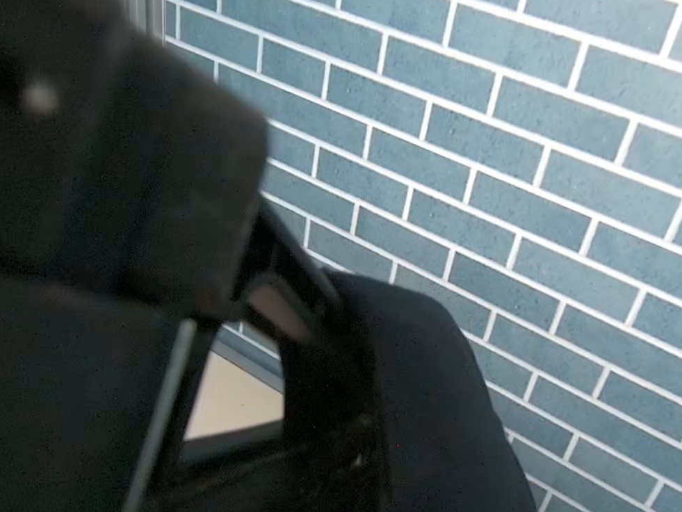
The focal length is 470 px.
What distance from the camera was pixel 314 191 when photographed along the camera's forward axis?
23.05 inches

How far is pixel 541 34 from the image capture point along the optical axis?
0.389 m

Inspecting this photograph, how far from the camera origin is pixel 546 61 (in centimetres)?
39.1

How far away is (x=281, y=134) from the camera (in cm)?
59.4

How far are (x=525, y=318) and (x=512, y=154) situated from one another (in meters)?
0.154

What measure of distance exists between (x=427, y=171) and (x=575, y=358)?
23.5 centimetres

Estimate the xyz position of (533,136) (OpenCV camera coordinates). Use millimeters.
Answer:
(177, -104, 410)

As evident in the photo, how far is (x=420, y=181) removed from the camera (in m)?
0.495

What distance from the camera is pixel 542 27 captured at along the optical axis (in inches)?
15.23

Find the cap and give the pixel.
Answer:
(445, 479)

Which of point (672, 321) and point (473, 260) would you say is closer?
point (672, 321)

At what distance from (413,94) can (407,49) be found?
0.039m

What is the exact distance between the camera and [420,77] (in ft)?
1.543

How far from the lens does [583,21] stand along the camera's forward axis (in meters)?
0.365

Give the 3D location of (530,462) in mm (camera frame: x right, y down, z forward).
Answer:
(212, 218, 481)

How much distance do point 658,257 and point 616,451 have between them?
0.195 meters

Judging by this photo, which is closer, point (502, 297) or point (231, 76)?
point (502, 297)

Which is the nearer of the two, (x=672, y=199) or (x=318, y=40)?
(x=672, y=199)
